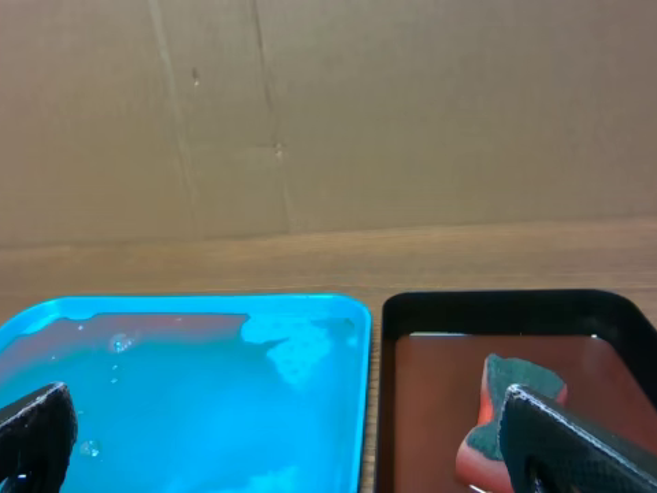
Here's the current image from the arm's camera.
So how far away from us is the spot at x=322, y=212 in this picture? 25 inches
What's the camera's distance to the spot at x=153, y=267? 24 inches
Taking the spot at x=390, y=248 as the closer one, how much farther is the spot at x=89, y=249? 4 inches
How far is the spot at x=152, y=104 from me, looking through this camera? 24 inches
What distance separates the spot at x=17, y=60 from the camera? 24 inches
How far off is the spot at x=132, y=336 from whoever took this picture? 18 inches
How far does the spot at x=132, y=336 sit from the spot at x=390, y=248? 13 inches
